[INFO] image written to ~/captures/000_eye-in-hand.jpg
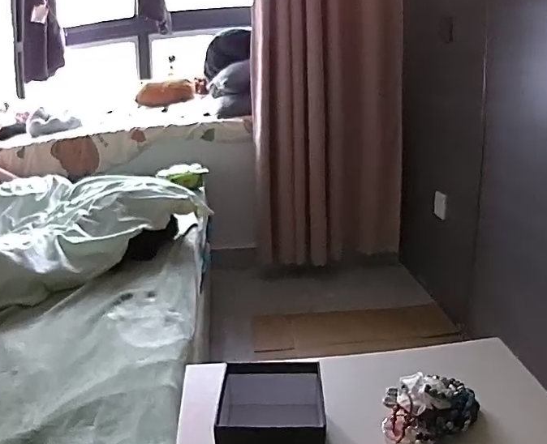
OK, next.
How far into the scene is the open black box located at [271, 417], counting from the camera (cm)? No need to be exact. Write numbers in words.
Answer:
Forty-three centimetres.
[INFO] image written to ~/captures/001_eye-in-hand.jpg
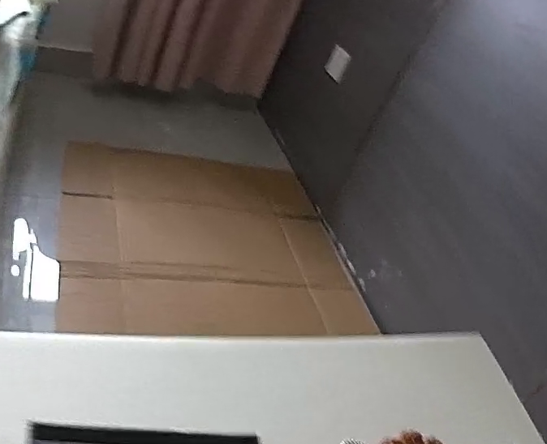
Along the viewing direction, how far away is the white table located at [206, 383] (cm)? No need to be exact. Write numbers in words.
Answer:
Twenty-nine centimetres.
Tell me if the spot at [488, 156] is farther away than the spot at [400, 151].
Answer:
No.
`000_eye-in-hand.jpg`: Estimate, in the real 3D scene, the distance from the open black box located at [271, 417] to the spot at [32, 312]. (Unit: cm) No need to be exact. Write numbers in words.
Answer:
Fifty-six centimetres.
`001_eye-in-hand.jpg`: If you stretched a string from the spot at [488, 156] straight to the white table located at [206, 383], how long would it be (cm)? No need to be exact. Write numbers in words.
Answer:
Seventy-six centimetres.
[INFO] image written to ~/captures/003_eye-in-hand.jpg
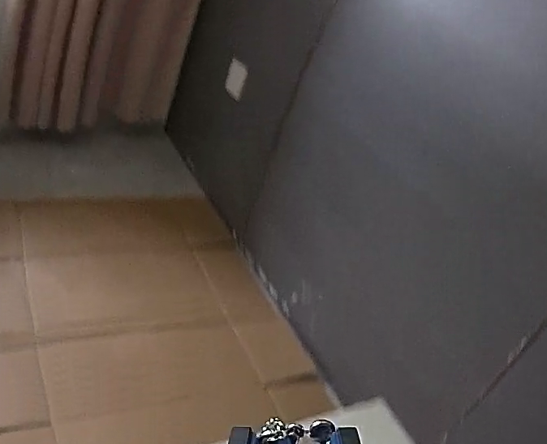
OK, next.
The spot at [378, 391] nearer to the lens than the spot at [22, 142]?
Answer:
Yes.
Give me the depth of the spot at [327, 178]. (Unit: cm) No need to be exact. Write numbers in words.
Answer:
One hundred one centimetres.
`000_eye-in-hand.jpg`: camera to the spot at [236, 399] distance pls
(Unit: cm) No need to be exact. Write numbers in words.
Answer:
Forty-seven centimetres.
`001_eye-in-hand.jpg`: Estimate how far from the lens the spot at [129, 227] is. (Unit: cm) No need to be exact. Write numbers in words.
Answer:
One hundred six centimetres.
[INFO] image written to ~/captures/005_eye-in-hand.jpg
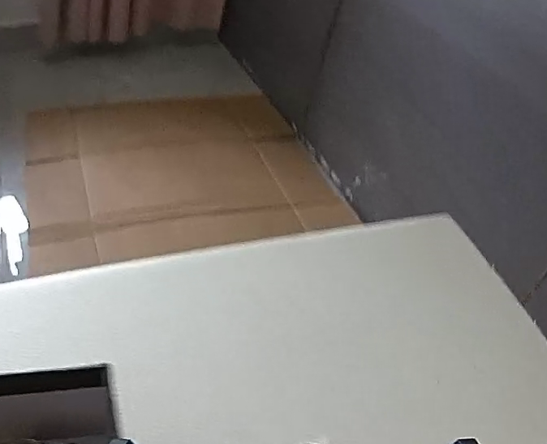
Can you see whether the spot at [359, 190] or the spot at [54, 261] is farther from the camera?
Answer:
The spot at [359, 190].
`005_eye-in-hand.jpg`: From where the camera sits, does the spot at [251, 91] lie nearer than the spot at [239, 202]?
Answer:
No.
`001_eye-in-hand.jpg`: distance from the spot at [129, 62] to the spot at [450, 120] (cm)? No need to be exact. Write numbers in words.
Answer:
One hundred one centimetres.
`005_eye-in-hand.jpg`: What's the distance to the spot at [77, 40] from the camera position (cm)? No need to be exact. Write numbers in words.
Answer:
One hundred forty-two centimetres.
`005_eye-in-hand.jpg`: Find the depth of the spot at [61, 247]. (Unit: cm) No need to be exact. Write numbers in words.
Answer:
Eighty-six centimetres.
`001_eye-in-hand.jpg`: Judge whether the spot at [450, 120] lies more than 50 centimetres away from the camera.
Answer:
Yes.
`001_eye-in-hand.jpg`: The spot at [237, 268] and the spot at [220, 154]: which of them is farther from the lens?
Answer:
The spot at [220, 154].
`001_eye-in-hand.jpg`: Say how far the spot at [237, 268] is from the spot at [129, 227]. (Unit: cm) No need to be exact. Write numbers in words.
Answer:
Twenty-five centimetres.
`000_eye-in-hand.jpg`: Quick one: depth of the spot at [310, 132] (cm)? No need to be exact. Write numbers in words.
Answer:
One hundred eighty-six centimetres.
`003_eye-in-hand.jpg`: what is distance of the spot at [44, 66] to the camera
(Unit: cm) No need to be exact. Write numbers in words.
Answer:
One hundred thirty-two centimetres.
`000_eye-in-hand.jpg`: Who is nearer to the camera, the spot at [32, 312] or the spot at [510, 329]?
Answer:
The spot at [32, 312].
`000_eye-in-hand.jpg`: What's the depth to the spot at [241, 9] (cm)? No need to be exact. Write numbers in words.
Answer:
Two hundred seventy-four centimetres.
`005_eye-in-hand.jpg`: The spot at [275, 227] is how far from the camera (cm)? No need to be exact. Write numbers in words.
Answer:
One hundred one centimetres.
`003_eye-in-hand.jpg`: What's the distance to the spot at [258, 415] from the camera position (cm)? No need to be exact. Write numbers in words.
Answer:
Eighty-eight centimetres.
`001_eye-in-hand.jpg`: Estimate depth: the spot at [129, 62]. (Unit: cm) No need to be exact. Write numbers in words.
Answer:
One hundred forty-nine centimetres.
